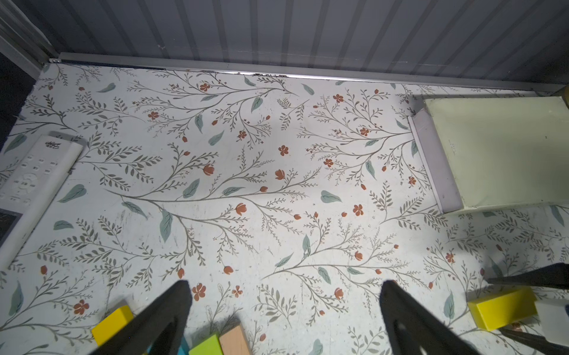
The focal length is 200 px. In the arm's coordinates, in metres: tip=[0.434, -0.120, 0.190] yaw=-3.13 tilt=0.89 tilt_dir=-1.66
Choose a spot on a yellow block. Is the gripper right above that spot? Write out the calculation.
Yellow block: at (496, 309)
Where the gripper would land: (268, 277)
Gap right in the image: about 0.289 m
Gap up in the image: about -0.036 m
Image right, in the arm's axes = (cos(yaw), sin(yaw)) = (cos(-3.13), sin(-3.13)) = (-1.000, -0.012)
Image up, in the arm's axes = (-sin(yaw), cos(yaw)) = (0.012, -1.000)
Move = gap right * image right + gap up * image up = 0.289 * (-1.000, -0.012) + (-0.036) * (0.012, -1.000) = (-0.289, 0.033) m
Goal = tip + move = (0.434, -0.120) + (-0.289, 0.033) = (0.145, -0.087) m
Distance to move = sqrt((-0.289)^2 + 0.033^2) = 0.291 m
Lined up (within 0.02 m)? 0.291 >= 0.02, so no
